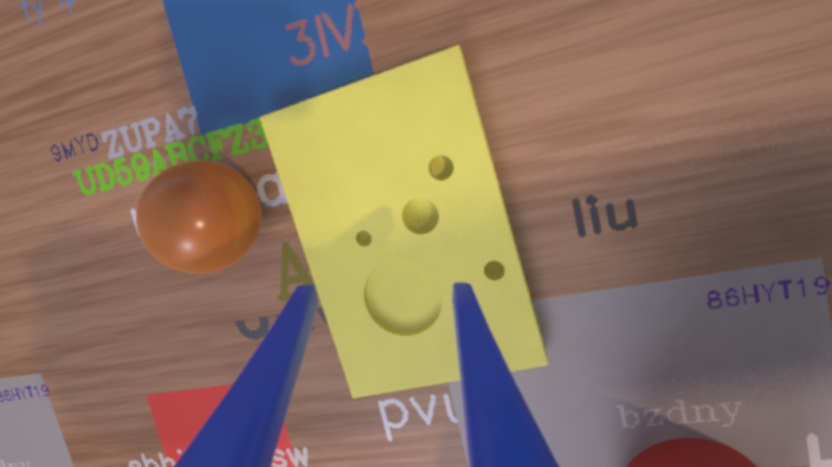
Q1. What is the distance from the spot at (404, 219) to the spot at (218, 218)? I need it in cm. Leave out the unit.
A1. 7.1

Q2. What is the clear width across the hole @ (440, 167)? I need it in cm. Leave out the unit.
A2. 1.0

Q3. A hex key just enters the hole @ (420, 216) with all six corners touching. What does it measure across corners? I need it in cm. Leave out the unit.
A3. 1.5

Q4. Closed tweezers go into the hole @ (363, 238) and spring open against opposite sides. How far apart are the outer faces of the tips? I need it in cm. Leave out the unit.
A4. 0.7

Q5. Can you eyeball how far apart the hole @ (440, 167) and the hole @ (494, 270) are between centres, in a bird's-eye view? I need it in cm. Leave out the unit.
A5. 4.5

